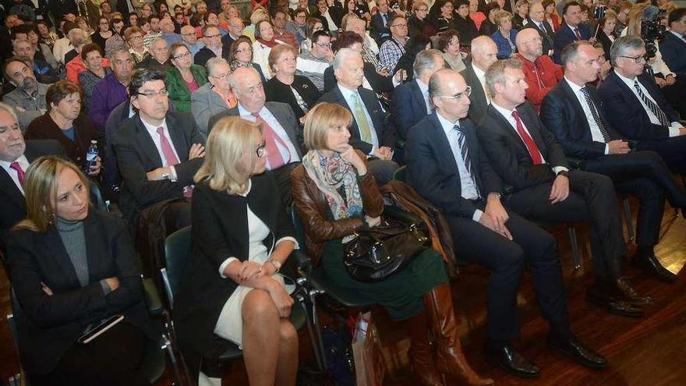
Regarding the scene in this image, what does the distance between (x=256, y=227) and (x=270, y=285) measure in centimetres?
34

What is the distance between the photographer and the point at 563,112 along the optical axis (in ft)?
11.6

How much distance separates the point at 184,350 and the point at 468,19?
24.3ft

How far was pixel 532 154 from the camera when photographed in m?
3.18

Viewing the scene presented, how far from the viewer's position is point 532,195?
9.89ft

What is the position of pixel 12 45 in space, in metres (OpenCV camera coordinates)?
(-4.27, -1.90, 6.88)

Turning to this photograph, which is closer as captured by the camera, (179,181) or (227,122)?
(227,122)

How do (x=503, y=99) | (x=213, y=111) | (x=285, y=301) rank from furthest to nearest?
(x=213, y=111), (x=503, y=99), (x=285, y=301)

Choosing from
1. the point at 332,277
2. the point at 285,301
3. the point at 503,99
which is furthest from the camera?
the point at 503,99

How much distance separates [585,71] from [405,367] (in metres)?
2.31

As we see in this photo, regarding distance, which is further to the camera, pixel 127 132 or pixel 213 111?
pixel 213 111

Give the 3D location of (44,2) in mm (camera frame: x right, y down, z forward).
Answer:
(-4788, -3054, 8539)

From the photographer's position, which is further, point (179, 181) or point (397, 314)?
point (179, 181)

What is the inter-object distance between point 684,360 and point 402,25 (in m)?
4.62

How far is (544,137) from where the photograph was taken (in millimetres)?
3334

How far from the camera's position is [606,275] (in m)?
2.94

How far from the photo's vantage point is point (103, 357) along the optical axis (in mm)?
2066

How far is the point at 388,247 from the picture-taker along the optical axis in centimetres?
245

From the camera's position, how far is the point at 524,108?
10.8 ft

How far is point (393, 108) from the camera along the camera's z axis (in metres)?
4.29

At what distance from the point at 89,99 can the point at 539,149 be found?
13.7 ft

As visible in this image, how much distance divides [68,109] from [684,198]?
13.4ft

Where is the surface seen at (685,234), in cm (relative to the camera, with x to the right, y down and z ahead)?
(234, 28, 363)
